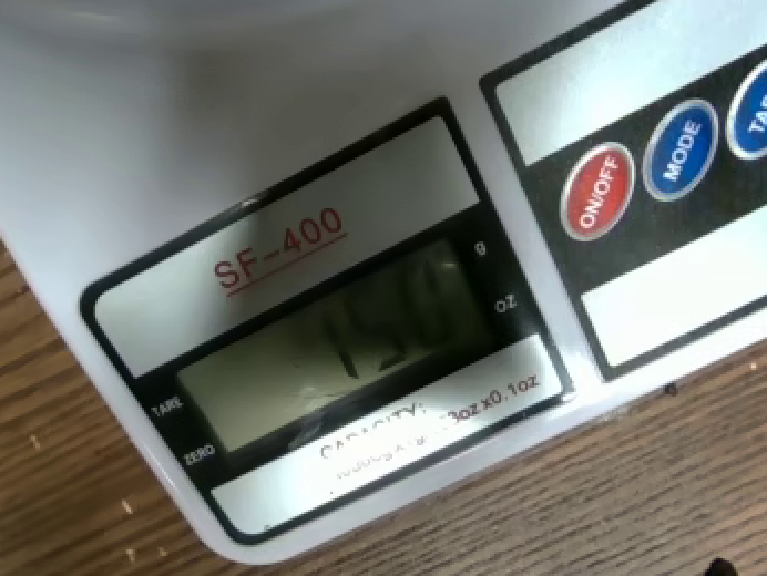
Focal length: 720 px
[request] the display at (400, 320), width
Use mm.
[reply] I'd put it at 17 millimetres.
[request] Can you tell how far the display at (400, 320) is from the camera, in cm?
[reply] Approximately 12.2 centimetres.
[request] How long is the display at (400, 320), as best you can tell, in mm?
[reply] It's about 50 millimetres long.
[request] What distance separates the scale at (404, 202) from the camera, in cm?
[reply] Approximately 11.5 centimetres.
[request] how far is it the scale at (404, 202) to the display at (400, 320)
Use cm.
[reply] I'd say 2.0 centimetres.
